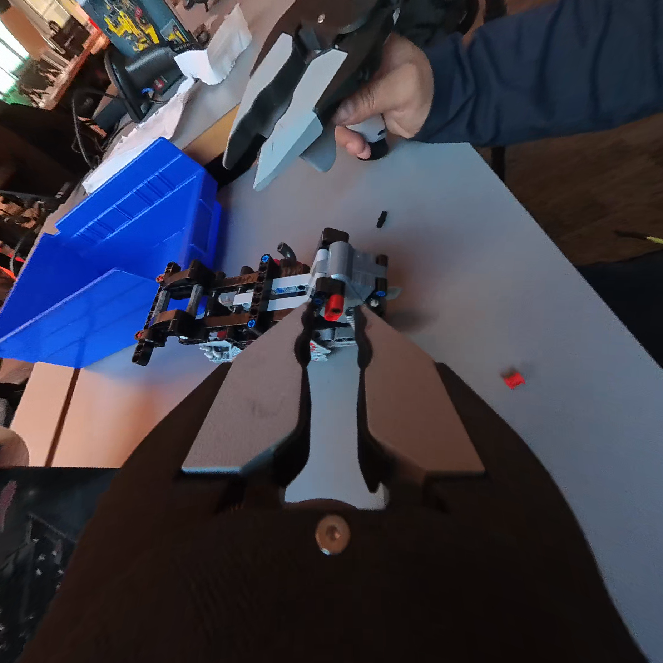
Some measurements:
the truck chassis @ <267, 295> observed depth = 18.7 cm
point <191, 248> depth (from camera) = 32.2 cm
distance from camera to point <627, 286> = 23.9 cm
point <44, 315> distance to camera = 29.5 cm
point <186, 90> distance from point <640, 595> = 69.8 cm
